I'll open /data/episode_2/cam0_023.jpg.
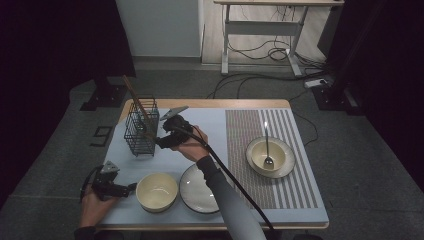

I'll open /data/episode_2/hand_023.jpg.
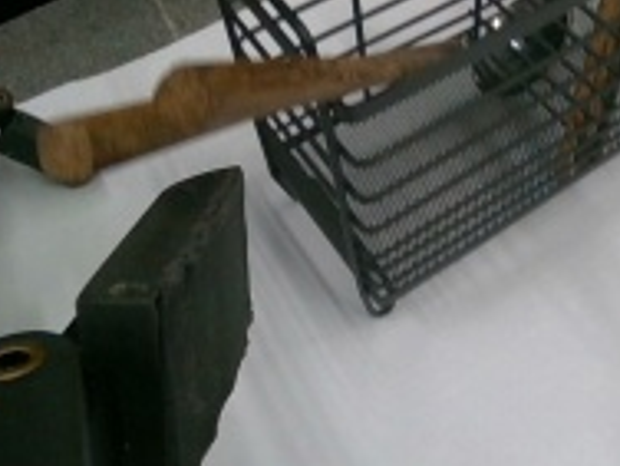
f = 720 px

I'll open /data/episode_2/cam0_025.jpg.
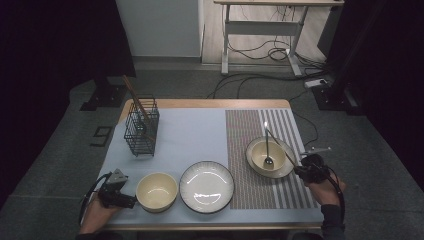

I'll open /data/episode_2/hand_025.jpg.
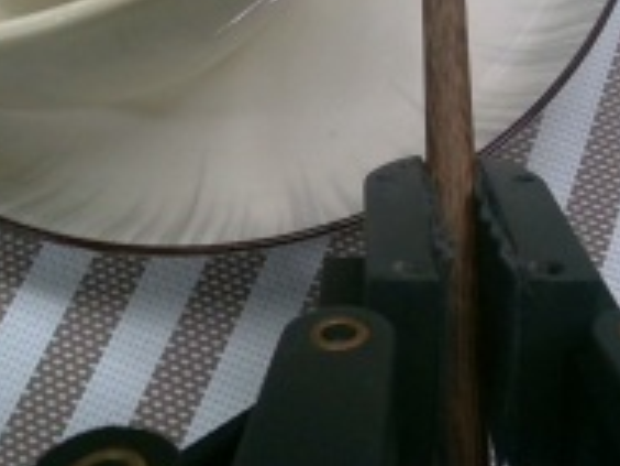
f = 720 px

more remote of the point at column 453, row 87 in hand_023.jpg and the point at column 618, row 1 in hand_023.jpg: point at column 453, row 87 in hand_023.jpg
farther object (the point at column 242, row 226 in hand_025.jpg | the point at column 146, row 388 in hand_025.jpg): point at column 146, row 388 in hand_025.jpg
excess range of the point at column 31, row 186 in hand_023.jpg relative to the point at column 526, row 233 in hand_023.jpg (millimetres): 43
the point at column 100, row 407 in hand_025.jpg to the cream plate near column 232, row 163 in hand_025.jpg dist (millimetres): 55
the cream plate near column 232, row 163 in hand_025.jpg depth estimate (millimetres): 151
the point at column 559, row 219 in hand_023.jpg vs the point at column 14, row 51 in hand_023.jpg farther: point at column 14, row 51 in hand_023.jpg
